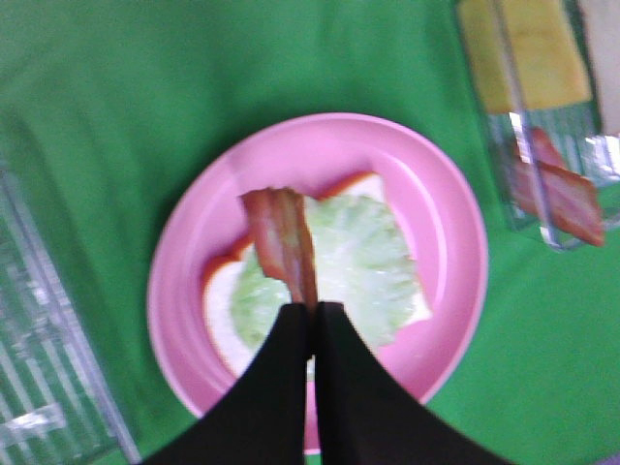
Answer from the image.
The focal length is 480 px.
[request] Determine whether the surface at (543, 145) or the surface at (87, 412) is closer to the camera.
a) the surface at (87, 412)
b) the surface at (543, 145)
[reply] a)
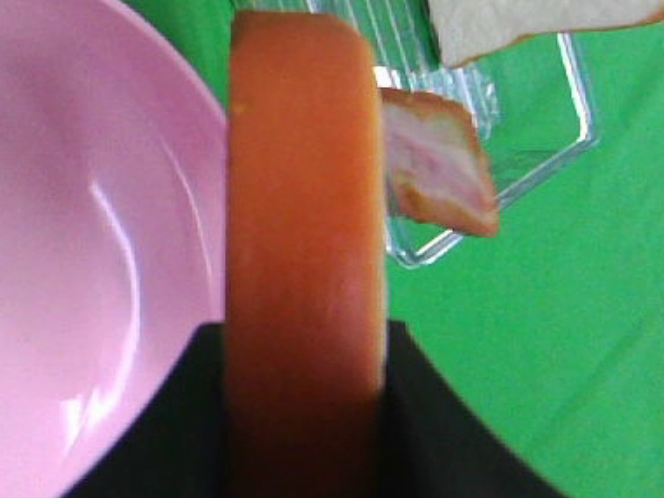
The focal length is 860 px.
[request] Determine whether the surface at (35, 467) or the surface at (483, 247) is closer to the camera.
a) the surface at (35, 467)
b) the surface at (483, 247)
[reply] a)
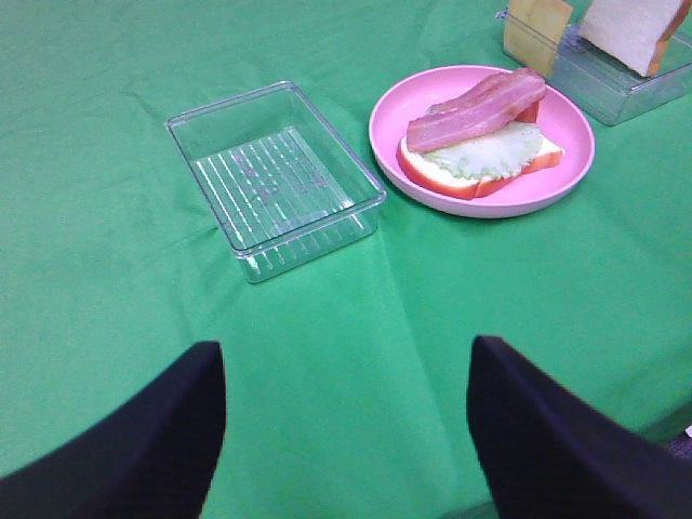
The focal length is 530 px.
[request] Determine whether the surface at (229, 493) or the surface at (180, 208) is closer to the camera.
a) the surface at (229, 493)
b) the surface at (180, 208)
[reply] a)
